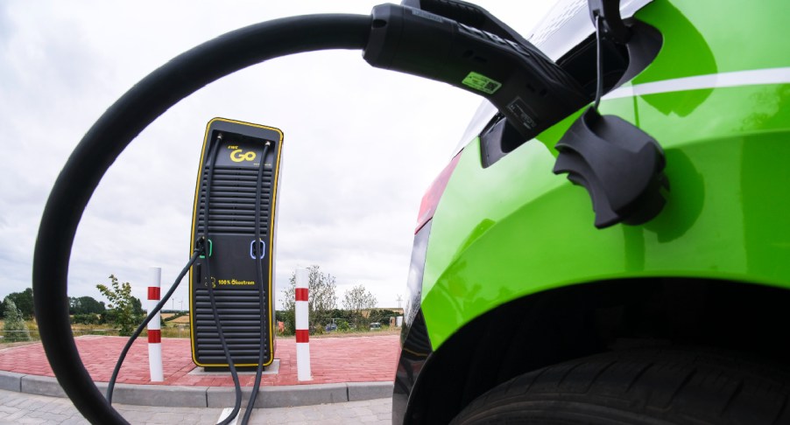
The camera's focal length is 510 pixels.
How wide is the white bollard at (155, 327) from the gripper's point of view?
It measures about 0.4 ft.

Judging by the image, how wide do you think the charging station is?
Something like 2.4 ft.

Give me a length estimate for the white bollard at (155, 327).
I'd put the white bollard at (155, 327) at 3.1 ft.

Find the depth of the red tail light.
Somewhere near 5.2 ft.

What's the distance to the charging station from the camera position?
I'd estimate 14.6 ft.

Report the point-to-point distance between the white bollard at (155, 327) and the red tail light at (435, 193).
Approximately 11.4 ft.

